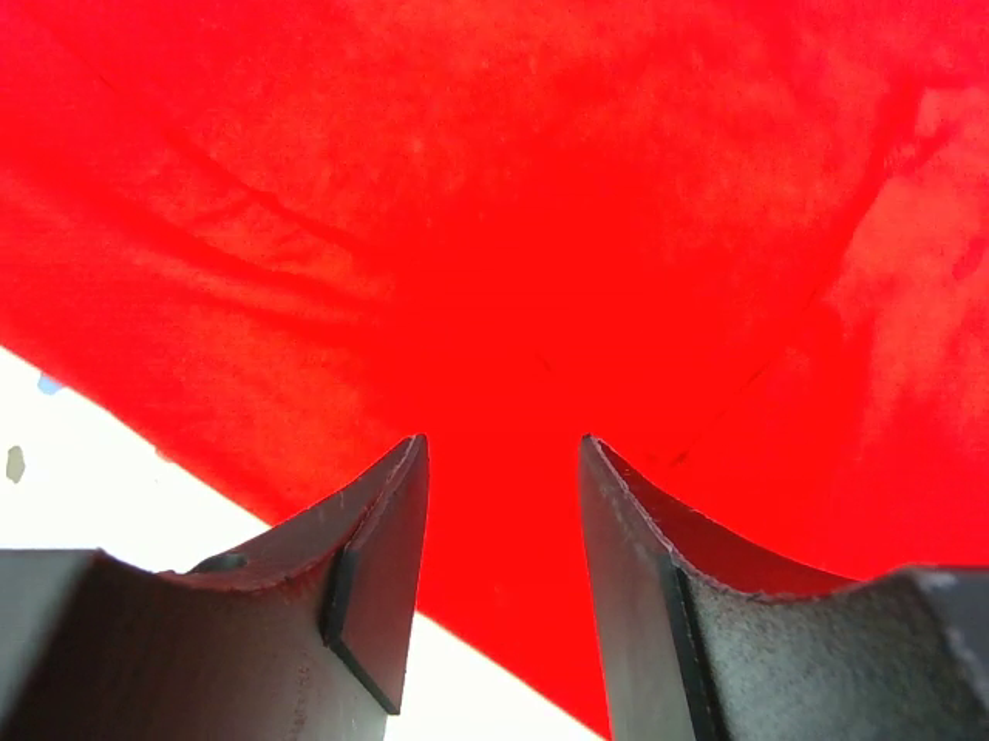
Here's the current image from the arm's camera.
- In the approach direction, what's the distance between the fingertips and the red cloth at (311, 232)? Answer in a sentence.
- The forward distance from the fingertips along the approach axis to the red cloth at (311, 232) is 9.9 cm.
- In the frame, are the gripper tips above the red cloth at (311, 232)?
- No.
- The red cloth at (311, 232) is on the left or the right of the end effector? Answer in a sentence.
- To center on the red cloth at (311, 232), the arm must translate left.
